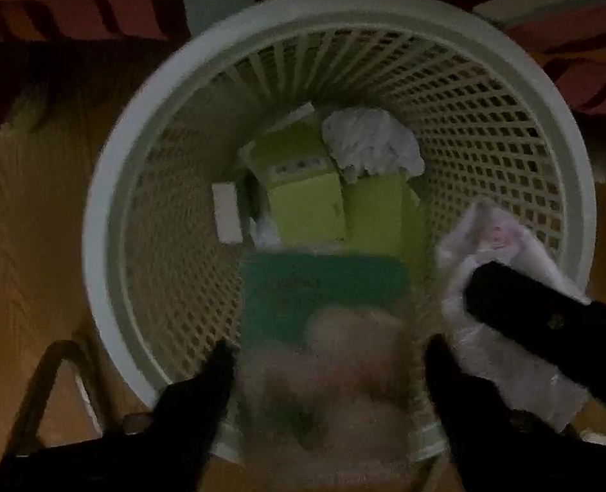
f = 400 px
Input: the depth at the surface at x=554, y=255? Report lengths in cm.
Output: Its depth is about 18.9 cm.
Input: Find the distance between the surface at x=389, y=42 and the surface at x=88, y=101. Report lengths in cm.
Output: Roughly 30.2 cm.
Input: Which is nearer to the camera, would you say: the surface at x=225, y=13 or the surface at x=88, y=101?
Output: The surface at x=225, y=13 is nearer the lens.
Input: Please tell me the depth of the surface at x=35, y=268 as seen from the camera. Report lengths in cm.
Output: About 37.3 cm from the camera.
